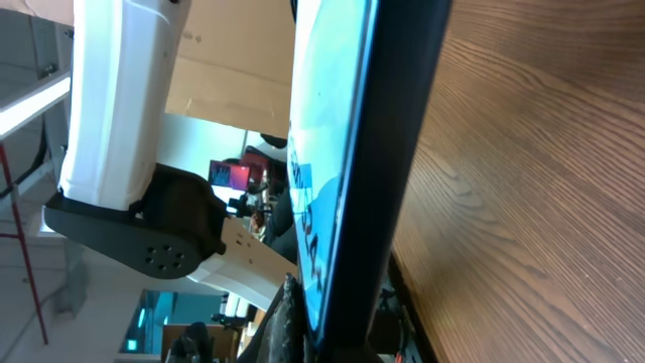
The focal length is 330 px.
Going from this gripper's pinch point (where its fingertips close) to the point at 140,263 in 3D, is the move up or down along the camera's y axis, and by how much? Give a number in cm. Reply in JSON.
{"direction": "down", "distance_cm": 4.1}

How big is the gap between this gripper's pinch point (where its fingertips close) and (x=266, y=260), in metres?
0.28

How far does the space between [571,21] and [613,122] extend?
0.413 ft

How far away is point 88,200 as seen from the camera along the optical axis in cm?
26.6

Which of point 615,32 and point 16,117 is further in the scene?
point 16,117

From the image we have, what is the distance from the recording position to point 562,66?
336 mm

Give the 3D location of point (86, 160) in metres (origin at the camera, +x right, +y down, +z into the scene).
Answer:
(-0.180, -0.015, 0.249)

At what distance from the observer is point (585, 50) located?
0.32m

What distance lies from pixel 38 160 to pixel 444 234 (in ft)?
14.40

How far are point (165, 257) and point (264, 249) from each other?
110 millimetres

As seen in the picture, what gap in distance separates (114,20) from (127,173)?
4.46 inches

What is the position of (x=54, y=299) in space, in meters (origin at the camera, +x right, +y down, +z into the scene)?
(-3.155, 1.424, 3.856)

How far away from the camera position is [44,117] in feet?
11.06

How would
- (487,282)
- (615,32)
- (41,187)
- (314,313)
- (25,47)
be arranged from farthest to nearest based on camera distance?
(41,187)
(25,47)
(487,282)
(615,32)
(314,313)

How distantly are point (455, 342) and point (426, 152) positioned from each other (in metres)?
0.29

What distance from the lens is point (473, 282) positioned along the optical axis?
0.41 m

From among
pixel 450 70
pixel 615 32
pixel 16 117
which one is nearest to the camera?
pixel 615 32

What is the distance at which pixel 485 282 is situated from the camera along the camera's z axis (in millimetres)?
387

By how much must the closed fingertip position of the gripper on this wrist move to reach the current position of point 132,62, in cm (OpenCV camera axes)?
(-12.3, -11.3, 11.9)

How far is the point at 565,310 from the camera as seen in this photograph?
0.29 metres

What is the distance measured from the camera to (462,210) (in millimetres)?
449

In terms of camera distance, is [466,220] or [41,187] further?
[41,187]

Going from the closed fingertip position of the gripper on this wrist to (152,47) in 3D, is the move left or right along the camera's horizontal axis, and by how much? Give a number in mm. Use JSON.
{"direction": "left", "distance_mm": 108}

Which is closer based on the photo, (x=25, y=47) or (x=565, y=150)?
(x=565, y=150)

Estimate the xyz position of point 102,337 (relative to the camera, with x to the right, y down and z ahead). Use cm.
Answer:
(-267.5, 192.8, 398.0)

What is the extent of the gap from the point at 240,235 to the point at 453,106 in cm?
37.3

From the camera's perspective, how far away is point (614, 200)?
0.27m
